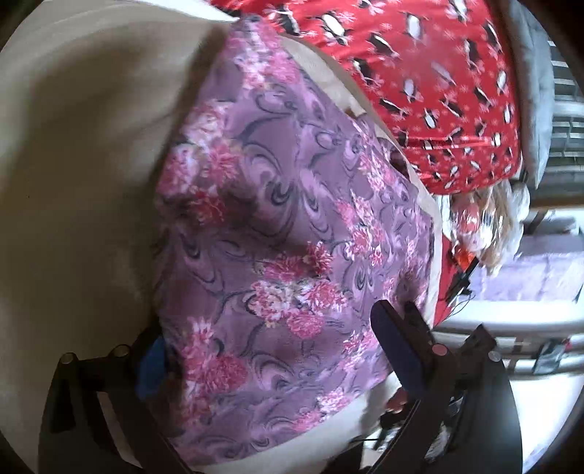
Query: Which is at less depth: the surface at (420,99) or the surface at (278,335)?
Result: The closer one is the surface at (278,335).
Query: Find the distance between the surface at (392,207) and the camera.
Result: The depth is 22.4 cm.
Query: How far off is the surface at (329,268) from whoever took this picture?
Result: The camera is 13.7 cm from the surface at (329,268).
